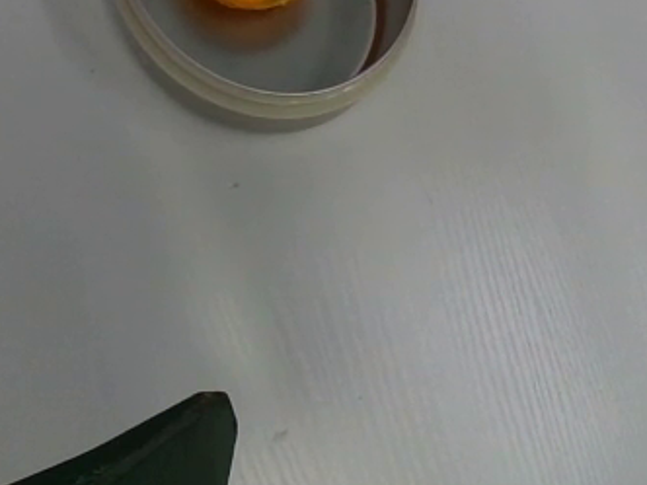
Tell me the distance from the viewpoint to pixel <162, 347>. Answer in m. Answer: 0.319 meters.
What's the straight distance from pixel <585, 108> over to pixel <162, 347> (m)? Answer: 0.227 meters.
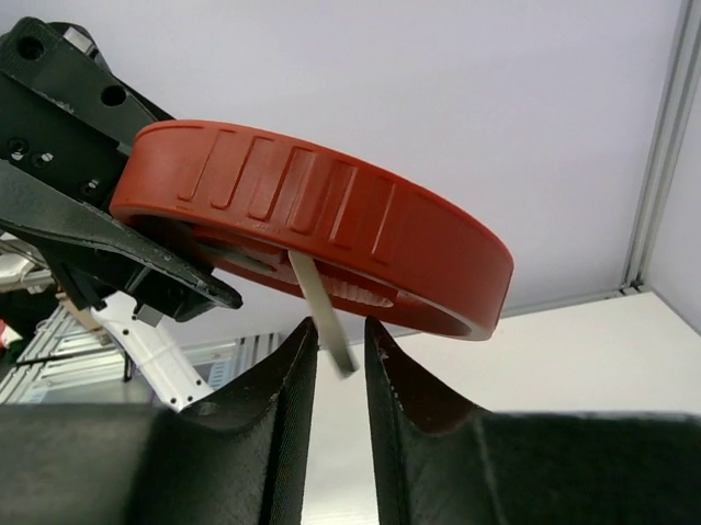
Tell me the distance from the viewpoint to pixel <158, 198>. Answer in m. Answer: 0.088 meters.
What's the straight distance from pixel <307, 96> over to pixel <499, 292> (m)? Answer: 0.604 meters.
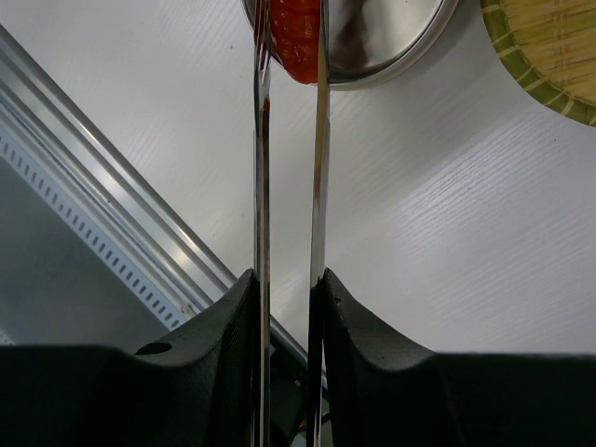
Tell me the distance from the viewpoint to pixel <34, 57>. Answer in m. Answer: 0.337 meters.
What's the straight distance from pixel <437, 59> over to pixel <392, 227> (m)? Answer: 0.117 meters.
